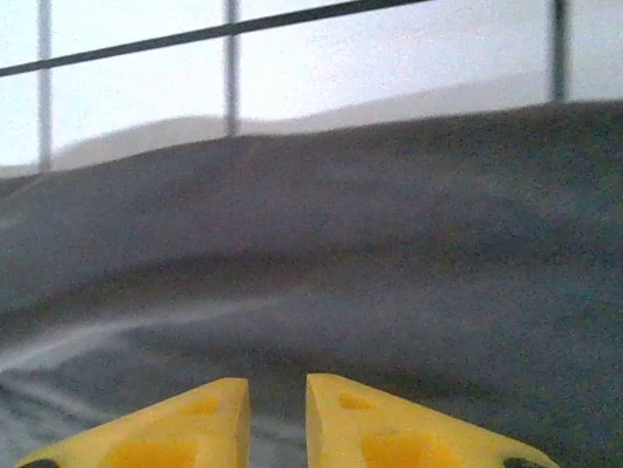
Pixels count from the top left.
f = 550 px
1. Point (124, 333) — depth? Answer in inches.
Estimated at 8.0 inches.
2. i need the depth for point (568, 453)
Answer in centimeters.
Depth: 14.2 centimeters.
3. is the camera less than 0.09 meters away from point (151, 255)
No
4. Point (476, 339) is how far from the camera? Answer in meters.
Point (476, 339) sits about 0.153 meters away.
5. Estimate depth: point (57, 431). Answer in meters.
0.229 meters.
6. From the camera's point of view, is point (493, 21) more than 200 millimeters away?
No
